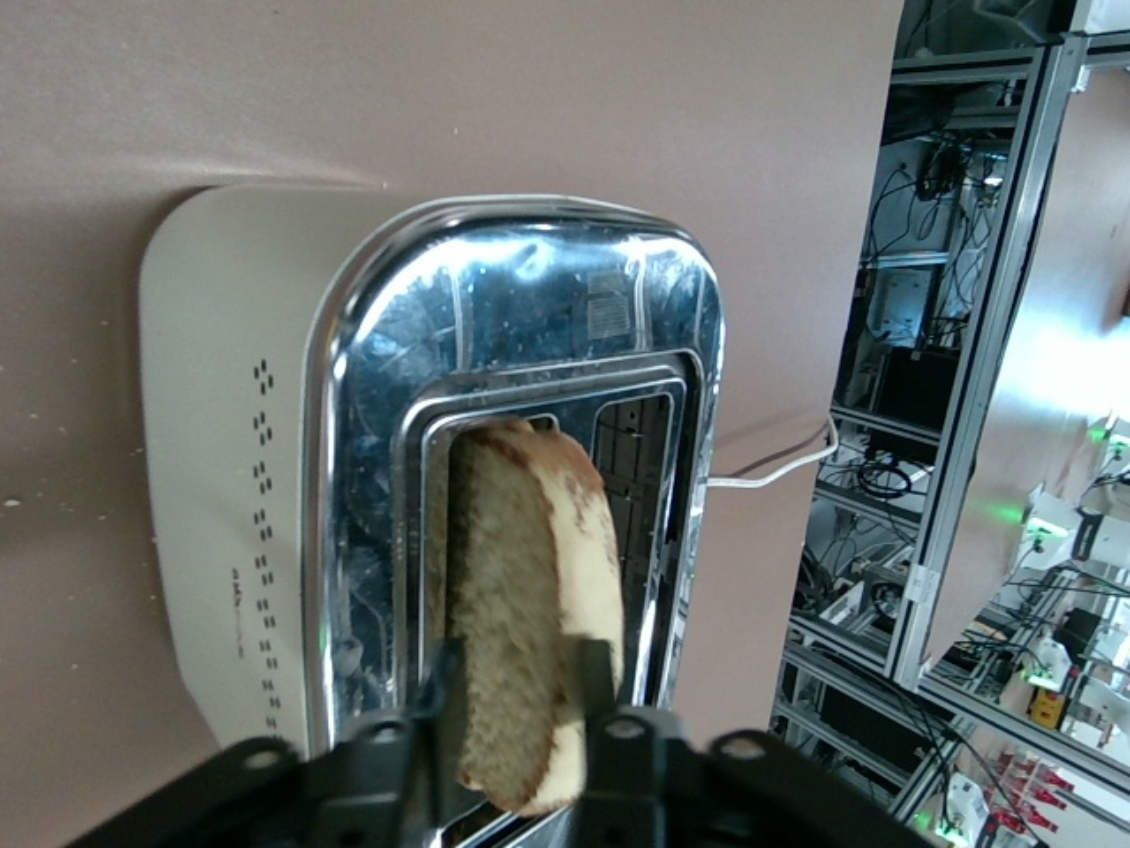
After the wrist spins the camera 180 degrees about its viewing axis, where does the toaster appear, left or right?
right

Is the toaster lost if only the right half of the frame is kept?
yes

